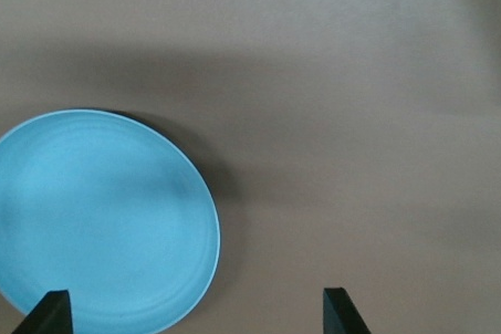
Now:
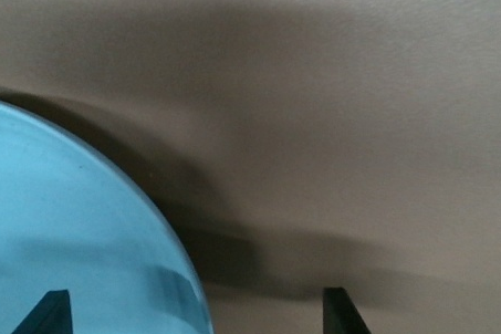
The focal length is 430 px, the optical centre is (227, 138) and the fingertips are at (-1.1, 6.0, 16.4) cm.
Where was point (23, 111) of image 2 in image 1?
[119, 114]
